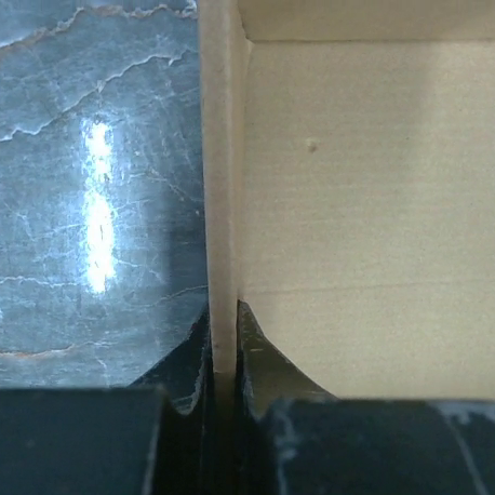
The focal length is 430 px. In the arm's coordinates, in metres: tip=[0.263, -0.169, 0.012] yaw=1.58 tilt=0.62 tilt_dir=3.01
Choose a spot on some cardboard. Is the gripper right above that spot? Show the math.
Cardboard: pixel (388, 139)
Going straight down, the gripper lands at: (226, 311)
Gap right in the picture ≈ 0.053 m
Gap up in the picture ≈ 0.059 m
Picture right, in the arm's axes = (cos(yaw), sin(yaw)) = (cos(1.58), sin(1.58)) = (-0.009, 1.000)
Picture up, in the arm's axes = (-sin(yaw), cos(yaw)) = (-1.000, -0.009)
Move = gap right × picture right + gap up × picture up = 0.053 × (-0.009, 1.000) + 0.059 × (-1.000, -0.009) = (-0.059, 0.052) m
Goal = tip + move = (0.263, -0.169) + (-0.059, 0.052) = (0.204, -0.117) m
Length of the move = √((-0.059)² + 0.052²) = 0.079 m
Lined up (within 0.02 m)? 0.079 ≥ 0.02, so no
